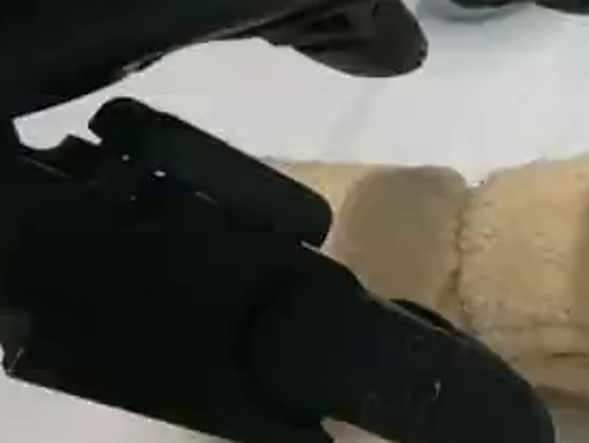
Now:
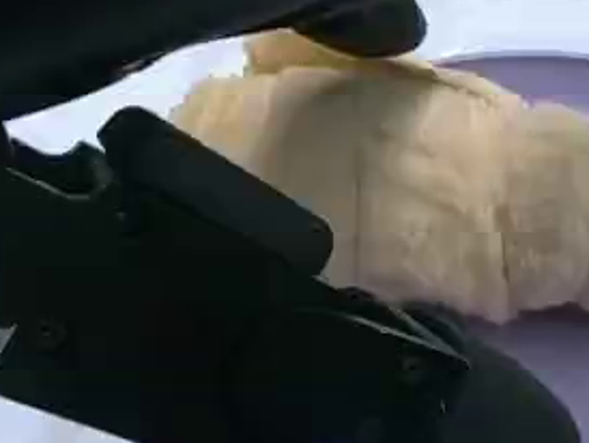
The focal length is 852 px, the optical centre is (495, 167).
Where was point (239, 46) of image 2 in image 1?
out of view
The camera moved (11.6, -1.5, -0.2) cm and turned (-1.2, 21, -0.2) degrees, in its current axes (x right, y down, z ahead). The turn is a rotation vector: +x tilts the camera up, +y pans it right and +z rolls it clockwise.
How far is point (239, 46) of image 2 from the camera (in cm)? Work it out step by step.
Same point in image 1: out of view, so can't triangulate
Estimated depth ~ 33.8 cm
